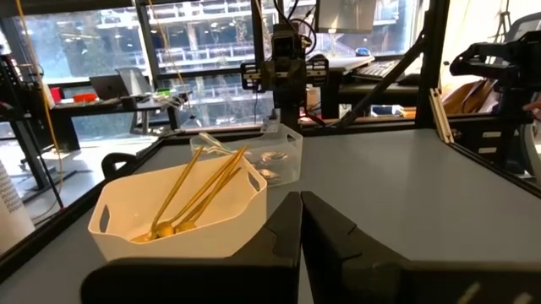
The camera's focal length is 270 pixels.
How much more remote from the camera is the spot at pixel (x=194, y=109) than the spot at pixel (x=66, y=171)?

My estimate is 0.7 m.

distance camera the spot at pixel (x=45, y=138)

Looks like 2.6 m.

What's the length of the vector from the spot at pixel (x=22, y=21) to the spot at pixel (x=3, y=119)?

Around 1.9 m.

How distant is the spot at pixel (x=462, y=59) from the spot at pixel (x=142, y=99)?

That's roughly 2.1 m.

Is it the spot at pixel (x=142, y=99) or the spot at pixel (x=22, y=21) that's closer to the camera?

The spot at pixel (x=142, y=99) is the nearer one.

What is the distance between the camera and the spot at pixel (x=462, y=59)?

Close to 0.8 m.

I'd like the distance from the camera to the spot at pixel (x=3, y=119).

About 1.9 m.

